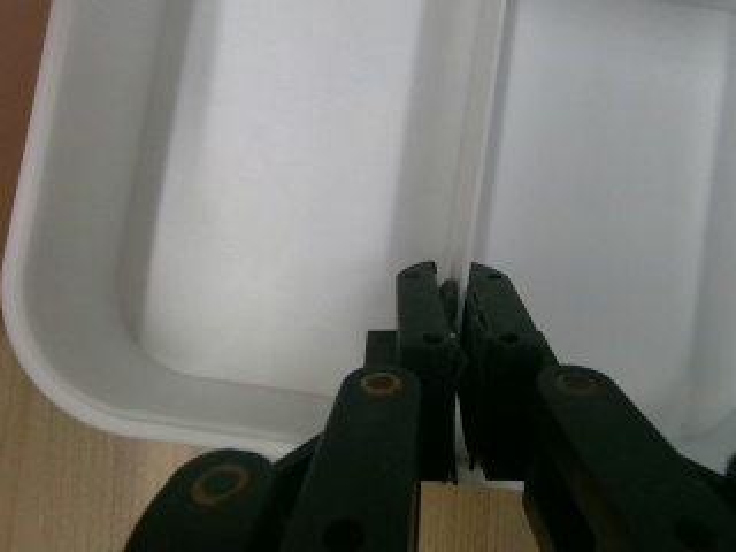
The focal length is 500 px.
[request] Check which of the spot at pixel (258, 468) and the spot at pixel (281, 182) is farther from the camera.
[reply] the spot at pixel (281, 182)
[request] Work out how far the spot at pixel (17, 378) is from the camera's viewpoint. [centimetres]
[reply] 14.2 cm
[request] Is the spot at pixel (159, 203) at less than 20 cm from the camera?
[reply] yep
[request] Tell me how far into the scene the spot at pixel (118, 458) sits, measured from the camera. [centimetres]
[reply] 14.2 cm
